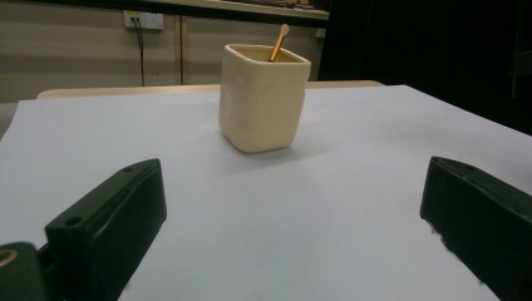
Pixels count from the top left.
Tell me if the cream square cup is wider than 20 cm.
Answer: no
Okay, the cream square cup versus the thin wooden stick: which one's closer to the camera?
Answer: cream square cup
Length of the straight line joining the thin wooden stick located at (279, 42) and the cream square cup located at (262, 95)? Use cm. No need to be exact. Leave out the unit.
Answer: 10
